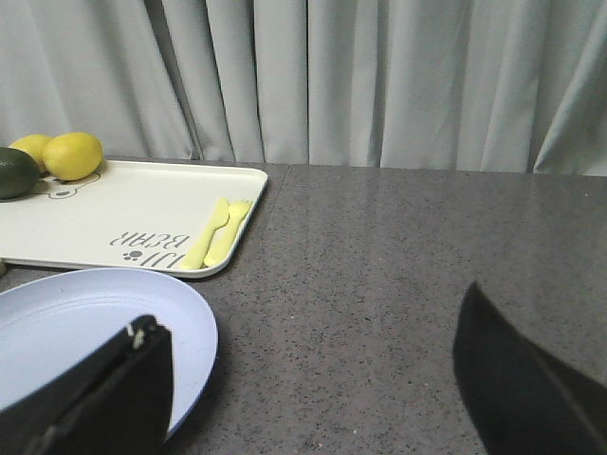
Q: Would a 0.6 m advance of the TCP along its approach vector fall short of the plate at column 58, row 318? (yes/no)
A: No
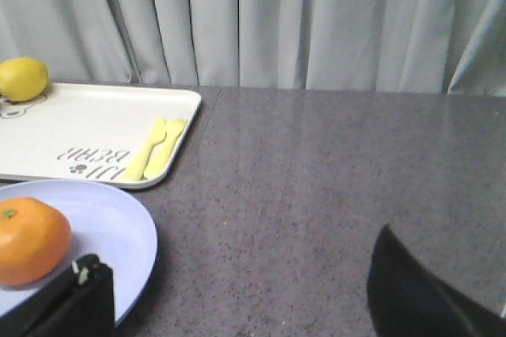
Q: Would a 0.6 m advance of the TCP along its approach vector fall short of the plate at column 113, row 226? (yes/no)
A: No
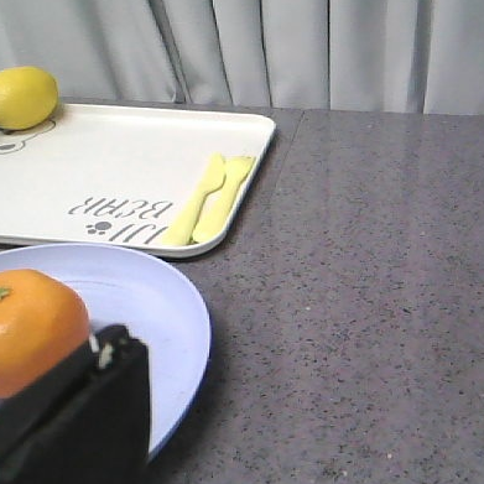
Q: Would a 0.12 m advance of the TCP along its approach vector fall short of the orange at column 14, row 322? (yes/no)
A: Yes
